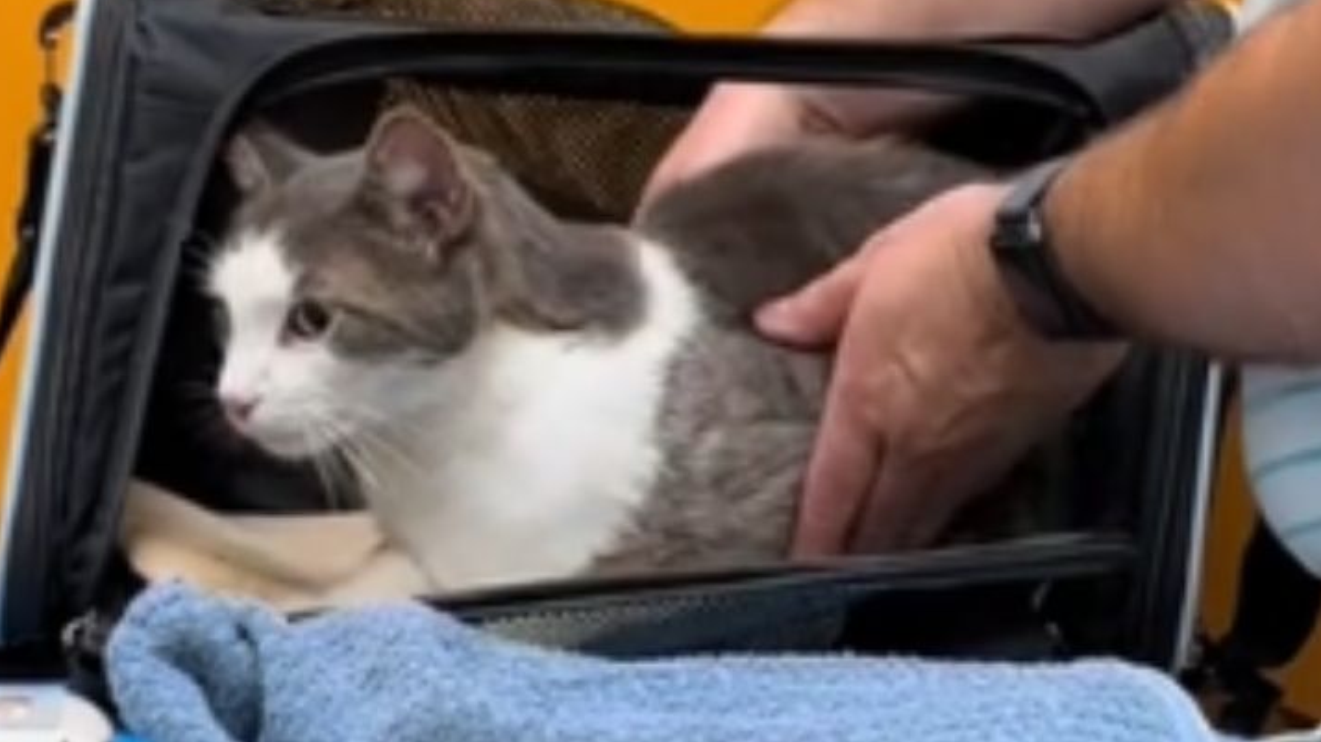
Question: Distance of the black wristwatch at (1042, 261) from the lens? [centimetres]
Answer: Close to 178.2 centimetres.

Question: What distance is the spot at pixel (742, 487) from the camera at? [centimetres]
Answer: Roughly 208.3 centimetres from the viewpoint.

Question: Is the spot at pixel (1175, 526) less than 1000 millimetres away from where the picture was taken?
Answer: no

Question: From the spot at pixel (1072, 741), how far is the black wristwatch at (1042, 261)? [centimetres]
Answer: My estimate is 26.5 centimetres.

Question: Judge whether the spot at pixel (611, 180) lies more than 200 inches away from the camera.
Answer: no

